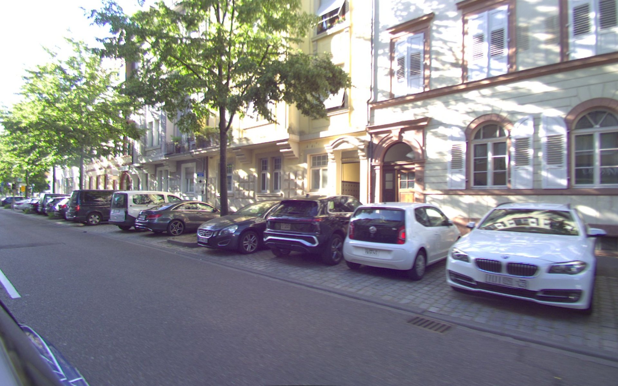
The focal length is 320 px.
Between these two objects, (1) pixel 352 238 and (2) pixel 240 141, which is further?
(2) pixel 240 141

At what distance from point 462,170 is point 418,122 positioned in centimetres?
231

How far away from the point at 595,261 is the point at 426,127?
8.32 metres

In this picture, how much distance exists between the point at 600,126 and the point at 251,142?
13.7 m

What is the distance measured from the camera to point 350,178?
606 inches

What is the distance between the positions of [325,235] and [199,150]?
15.6 meters

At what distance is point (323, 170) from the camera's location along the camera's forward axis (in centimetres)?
1564

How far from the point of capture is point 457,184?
11.0 m

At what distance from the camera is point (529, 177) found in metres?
9.62

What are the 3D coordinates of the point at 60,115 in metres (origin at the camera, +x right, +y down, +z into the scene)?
(-18.05, -5.50, 23.77)

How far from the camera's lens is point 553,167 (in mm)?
9237

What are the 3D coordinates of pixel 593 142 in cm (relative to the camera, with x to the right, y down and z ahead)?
(838, -138, 931)

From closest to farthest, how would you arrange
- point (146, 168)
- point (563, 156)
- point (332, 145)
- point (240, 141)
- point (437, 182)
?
1. point (563, 156)
2. point (437, 182)
3. point (332, 145)
4. point (240, 141)
5. point (146, 168)

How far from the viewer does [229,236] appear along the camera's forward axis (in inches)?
332

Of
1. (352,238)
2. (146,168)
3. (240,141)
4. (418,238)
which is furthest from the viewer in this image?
(146,168)

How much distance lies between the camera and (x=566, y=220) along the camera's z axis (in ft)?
20.1

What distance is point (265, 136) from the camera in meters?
16.3

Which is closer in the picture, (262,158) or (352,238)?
(352,238)

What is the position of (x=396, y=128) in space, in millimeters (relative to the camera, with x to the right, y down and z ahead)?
(3556, -2380, 12378)

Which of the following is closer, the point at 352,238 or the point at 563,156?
the point at 352,238

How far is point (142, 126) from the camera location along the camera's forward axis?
2667 cm

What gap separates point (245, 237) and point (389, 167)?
695 cm

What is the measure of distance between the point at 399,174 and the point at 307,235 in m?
6.88
